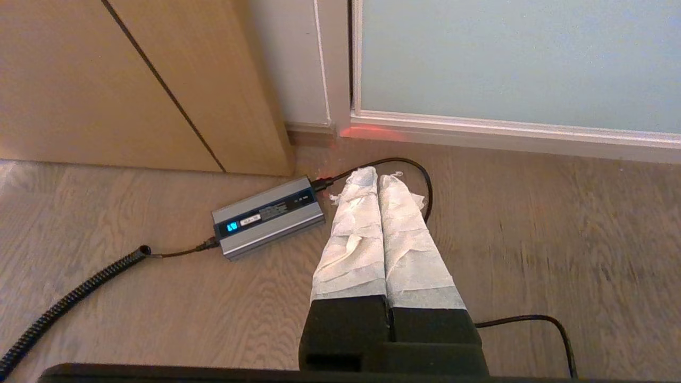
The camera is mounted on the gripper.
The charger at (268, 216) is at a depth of 70 cm.
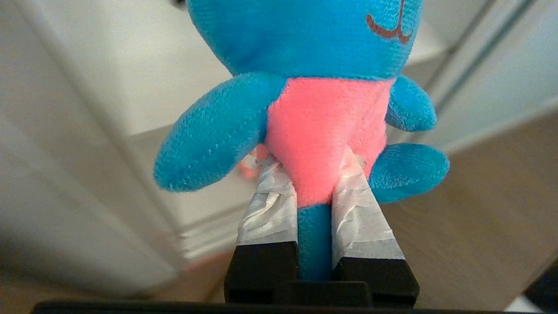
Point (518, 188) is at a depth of 112 cm.
